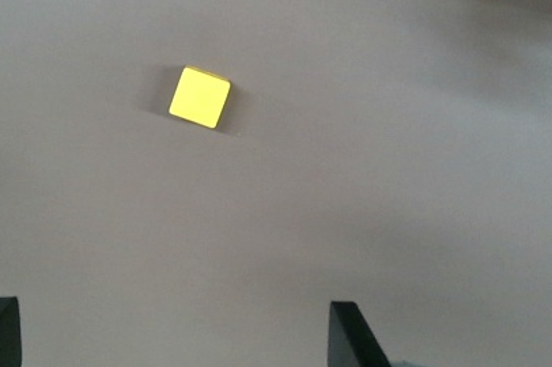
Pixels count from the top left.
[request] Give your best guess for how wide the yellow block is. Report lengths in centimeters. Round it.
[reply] 5 centimeters
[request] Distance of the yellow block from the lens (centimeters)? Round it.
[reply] 52 centimeters
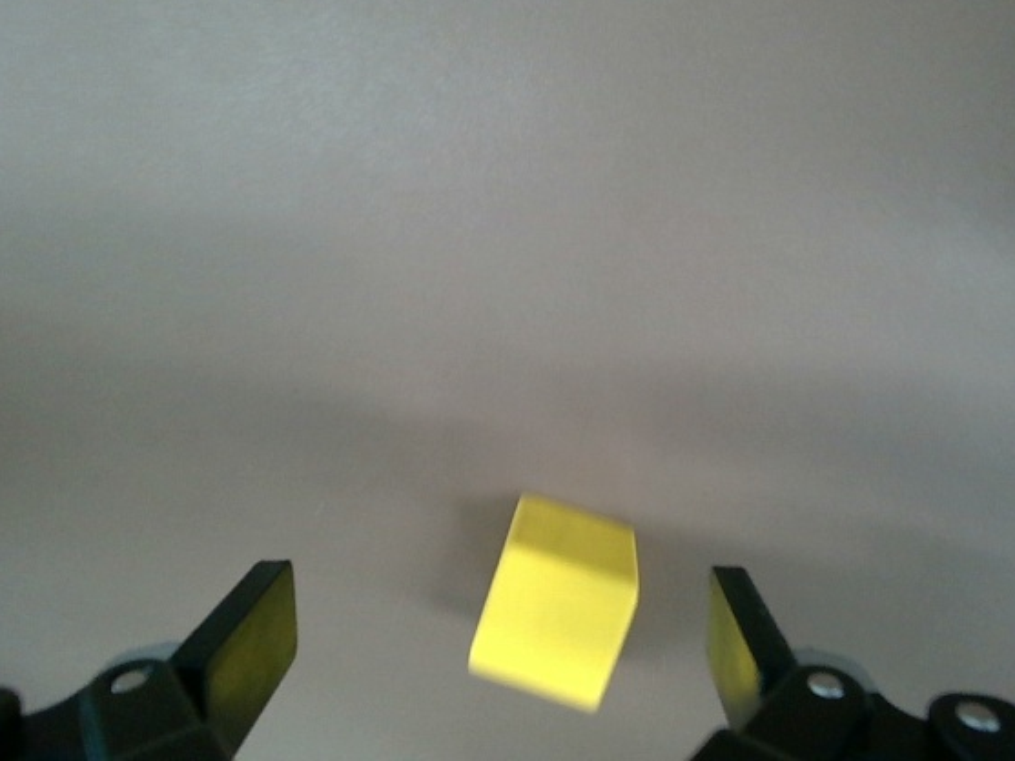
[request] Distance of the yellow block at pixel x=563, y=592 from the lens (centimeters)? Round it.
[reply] 24 centimeters
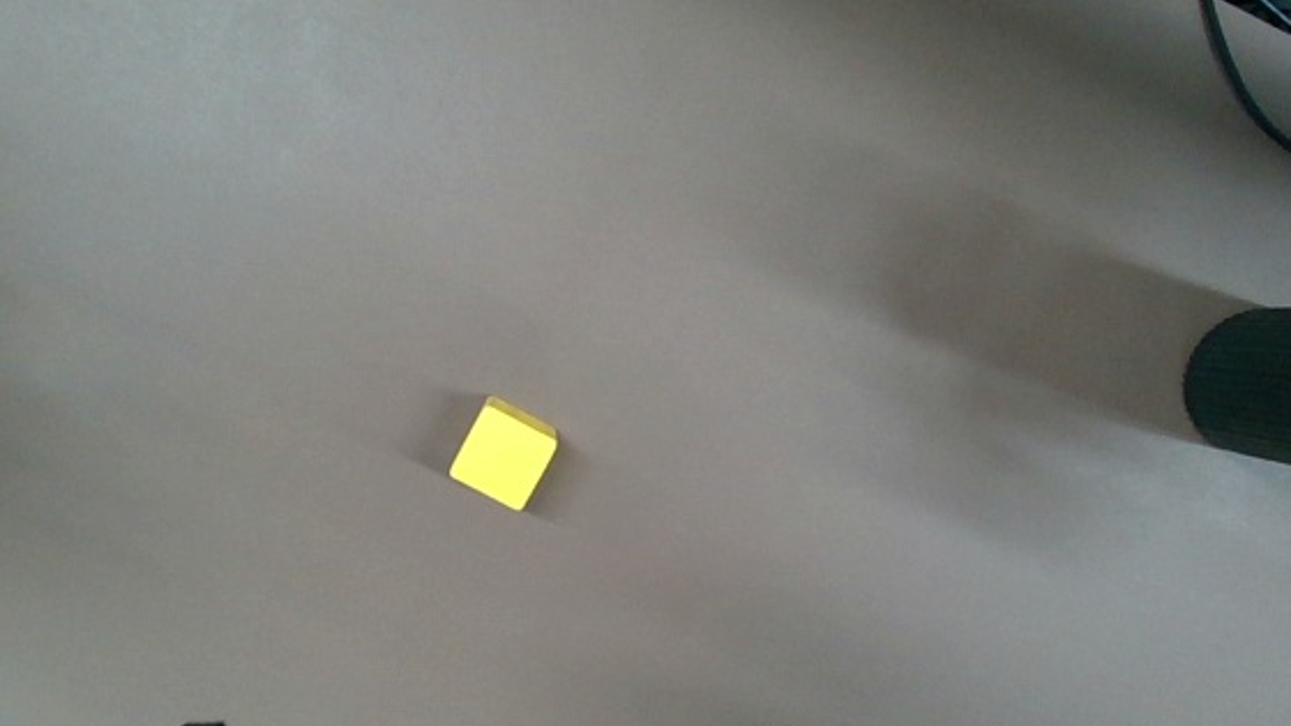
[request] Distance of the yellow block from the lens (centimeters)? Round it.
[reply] 53 centimeters
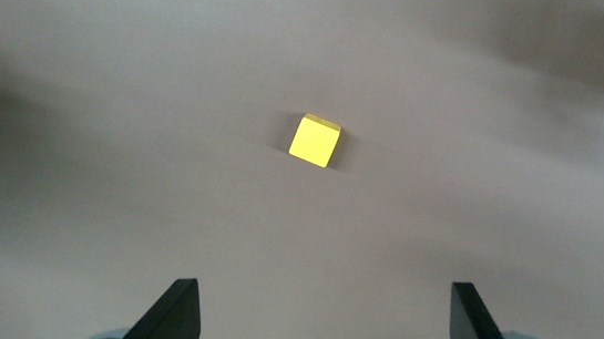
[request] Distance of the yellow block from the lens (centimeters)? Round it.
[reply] 52 centimeters
